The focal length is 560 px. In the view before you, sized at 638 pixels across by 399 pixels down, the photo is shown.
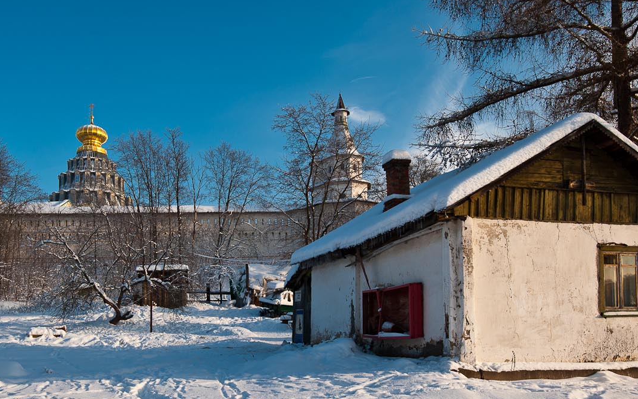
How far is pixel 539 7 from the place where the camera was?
12.9m

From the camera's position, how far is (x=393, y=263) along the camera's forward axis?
11866 mm

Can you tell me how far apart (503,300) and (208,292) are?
29441mm

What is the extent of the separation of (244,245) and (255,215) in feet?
67.1

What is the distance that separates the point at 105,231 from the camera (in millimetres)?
27397

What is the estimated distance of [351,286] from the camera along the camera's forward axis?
13.7 m

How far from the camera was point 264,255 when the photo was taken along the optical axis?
2879 inches

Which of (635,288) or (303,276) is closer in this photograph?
(635,288)

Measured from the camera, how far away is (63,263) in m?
21.4

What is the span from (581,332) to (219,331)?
1506cm

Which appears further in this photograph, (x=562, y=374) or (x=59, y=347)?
(x=59, y=347)

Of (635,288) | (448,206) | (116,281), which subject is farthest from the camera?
(116,281)

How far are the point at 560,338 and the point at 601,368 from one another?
79 cm

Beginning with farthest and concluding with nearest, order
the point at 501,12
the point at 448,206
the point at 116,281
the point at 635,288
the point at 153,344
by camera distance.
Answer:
the point at 116,281, the point at 153,344, the point at 501,12, the point at 635,288, the point at 448,206

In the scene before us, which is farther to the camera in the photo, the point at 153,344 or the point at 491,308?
the point at 153,344

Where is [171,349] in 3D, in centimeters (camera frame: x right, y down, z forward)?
(-436, 444, 1610)

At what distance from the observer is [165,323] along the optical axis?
22936 millimetres

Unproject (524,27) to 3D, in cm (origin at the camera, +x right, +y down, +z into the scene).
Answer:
(472, -398, 1339)

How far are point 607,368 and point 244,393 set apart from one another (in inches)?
256

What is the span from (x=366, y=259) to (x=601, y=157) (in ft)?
16.9

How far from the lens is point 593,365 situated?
10325 millimetres

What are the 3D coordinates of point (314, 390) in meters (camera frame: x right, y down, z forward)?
(-0.08, 2.99, 8.73)

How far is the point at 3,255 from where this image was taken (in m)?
41.9
